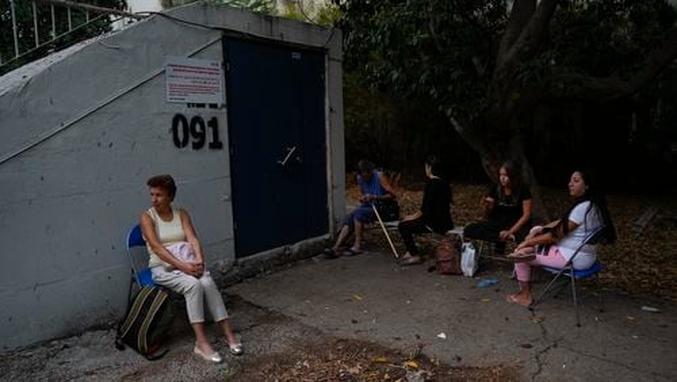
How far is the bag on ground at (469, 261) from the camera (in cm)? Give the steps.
Opposite edges: (469, 241), (469, 277)
True span: about 37.3 cm
Span in the image = 277 - 241 = 36 px
Focal length: about 550 px
Depth = focal length * true span / span in the image = 550 * 37.3 / 36 = 569.9 cm
